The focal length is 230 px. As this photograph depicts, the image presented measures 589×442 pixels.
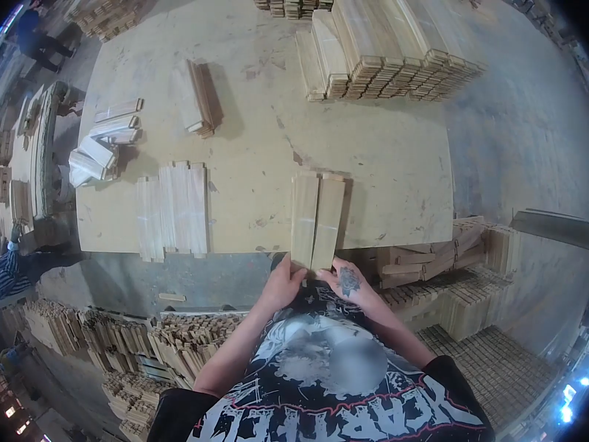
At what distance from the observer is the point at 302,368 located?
0.272m

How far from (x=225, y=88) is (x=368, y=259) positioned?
3.979ft

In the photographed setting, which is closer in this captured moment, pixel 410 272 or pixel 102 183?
pixel 102 183

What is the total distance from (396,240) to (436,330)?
1207 millimetres

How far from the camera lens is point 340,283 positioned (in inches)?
17.49

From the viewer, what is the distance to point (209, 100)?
0.499m

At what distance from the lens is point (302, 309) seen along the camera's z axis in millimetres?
488

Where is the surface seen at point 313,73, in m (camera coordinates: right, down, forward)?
(0.053, -0.372, 0.483)

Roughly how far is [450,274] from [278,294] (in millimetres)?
1417

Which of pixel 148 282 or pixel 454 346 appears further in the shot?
pixel 148 282

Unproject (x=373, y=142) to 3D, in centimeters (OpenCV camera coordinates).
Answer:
(20.0, -19.8, 52.5)

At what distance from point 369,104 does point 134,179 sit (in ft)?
2.241

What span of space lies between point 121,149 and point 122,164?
0.165 ft

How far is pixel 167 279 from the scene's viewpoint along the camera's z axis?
1.454 meters

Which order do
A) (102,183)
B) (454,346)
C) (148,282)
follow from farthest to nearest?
(148,282)
(454,346)
(102,183)

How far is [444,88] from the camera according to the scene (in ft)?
1.331

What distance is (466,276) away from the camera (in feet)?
3.845

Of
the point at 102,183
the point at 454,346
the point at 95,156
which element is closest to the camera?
the point at 95,156

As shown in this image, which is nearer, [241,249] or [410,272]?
[241,249]

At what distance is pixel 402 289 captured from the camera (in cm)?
122.4

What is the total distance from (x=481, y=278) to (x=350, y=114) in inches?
56.24

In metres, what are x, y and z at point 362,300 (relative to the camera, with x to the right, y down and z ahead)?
(0.133, 0.152, 0.406)

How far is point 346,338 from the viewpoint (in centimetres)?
31.8
